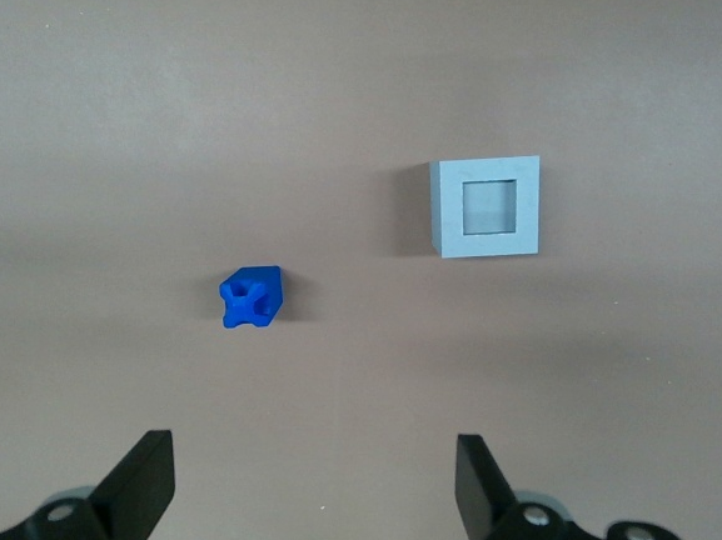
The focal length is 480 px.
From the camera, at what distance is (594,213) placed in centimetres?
52.7

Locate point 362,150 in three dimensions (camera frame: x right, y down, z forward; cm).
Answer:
(0.1, -12.8, 51.6)

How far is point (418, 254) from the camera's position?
539mm

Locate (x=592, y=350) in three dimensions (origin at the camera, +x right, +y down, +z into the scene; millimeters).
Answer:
(268, 94, 561)

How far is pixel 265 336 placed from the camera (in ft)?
1.84

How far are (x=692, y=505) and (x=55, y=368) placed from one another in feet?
2.63

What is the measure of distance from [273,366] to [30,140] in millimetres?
368

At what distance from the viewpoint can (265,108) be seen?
50.7 centimetres

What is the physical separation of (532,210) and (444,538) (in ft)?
1.43

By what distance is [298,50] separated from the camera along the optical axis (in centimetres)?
49.5

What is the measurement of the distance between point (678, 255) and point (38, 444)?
795 millimetres

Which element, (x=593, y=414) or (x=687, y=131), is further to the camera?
(x=593, y=414)

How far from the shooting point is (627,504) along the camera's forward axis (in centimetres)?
60.4

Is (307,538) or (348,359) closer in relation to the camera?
(348,359)

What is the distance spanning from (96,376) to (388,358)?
0.35 meters

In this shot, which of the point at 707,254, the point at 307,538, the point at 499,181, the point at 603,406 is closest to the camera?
the point at 499,181

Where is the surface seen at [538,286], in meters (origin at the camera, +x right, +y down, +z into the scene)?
(0.200, 0.019, 0.545)

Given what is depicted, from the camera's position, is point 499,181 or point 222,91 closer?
point 499,181

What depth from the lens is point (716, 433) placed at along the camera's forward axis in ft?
1.91

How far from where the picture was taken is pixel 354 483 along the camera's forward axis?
0.60 metres

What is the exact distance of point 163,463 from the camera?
0.13 meters

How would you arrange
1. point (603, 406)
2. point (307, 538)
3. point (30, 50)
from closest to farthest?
point (30, 50)
point (603, 406)
point (307, 538)

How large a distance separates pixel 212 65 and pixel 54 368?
0.40 metres
